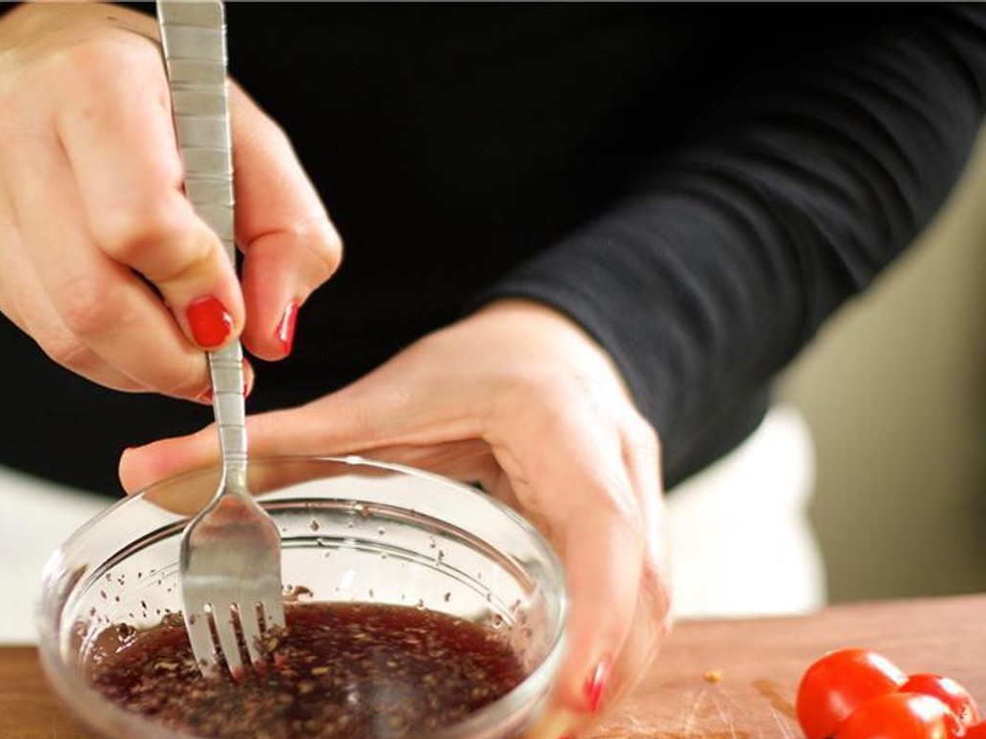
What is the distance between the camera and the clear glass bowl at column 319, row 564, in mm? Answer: 592
